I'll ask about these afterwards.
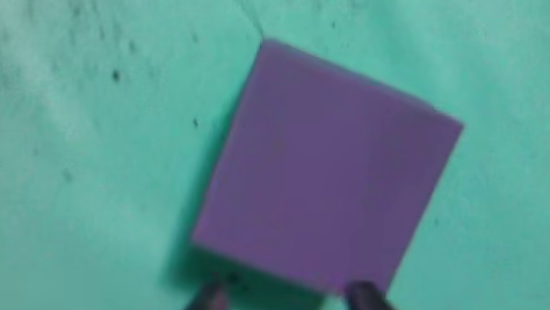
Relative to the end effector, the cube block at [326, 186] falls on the right.
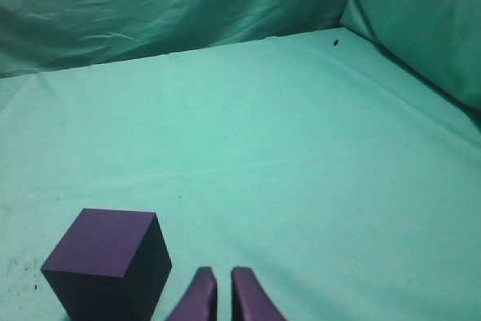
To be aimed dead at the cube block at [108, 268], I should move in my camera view down.
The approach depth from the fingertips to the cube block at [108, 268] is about 3.5 in.
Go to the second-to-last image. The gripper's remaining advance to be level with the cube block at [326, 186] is 1.4 in.
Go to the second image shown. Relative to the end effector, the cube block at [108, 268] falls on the left.
